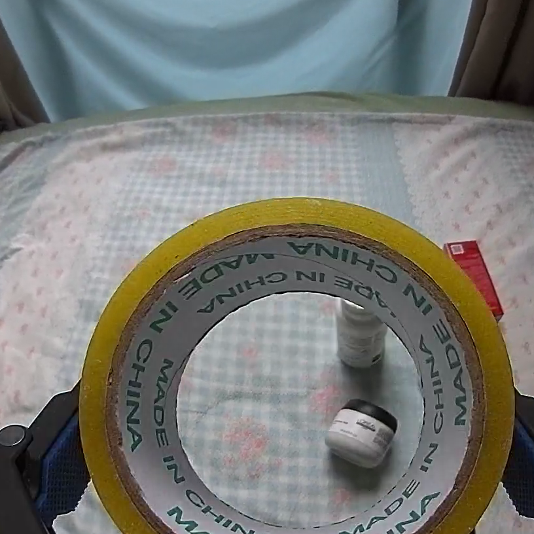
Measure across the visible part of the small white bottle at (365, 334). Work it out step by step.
Actual span ≈ 4.3 cm
Edges: (337, 331), (384, 337)
Apparent span = √((384 - 337)² + (337 - 331)²) = 47 px
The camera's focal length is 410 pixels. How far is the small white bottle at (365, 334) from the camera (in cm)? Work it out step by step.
Distance = focal length × actual span / apparent span = 410 × 4.3 / 47 = 37.5 cm
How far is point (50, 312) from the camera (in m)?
0.437
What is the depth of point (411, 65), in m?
0.910
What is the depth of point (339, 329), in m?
0.363
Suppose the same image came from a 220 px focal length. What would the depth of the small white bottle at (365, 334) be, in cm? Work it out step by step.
Distance = focal length × actual span / apparent span = 220 × 4.3 / 47 = 20.1 cm
